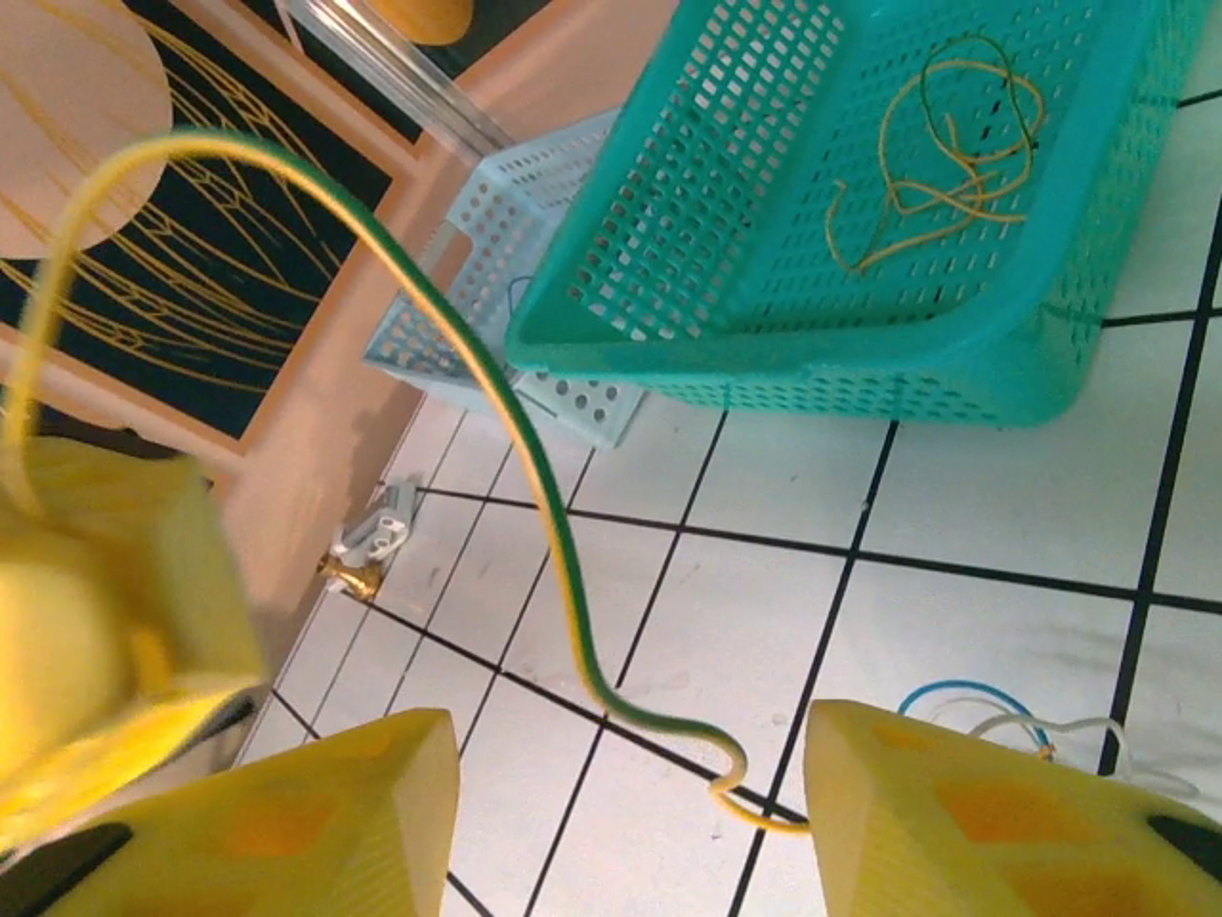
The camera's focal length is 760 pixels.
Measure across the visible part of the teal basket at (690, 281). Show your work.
Physical span ≈ 24.4 cm
Edge pixels: (569, 212), (1138, 212)
Span in the image = 1138 − 569 = 569 px
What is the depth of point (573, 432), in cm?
43.9
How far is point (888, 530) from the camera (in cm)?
29.3
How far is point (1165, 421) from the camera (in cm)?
23.9
